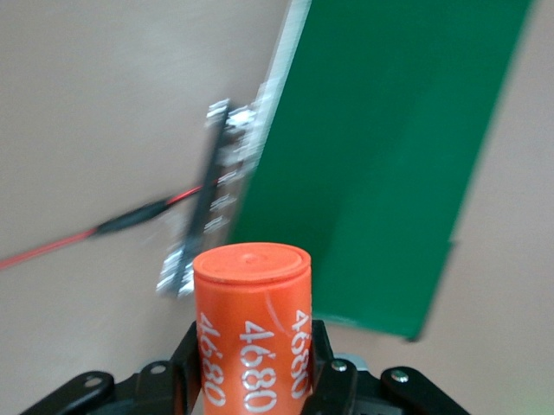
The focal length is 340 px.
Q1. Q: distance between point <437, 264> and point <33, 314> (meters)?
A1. 0.288 m

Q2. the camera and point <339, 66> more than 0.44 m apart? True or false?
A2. False

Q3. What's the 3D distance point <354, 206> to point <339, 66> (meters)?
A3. Around 0.085 m.

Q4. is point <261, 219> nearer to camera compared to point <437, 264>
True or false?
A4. True

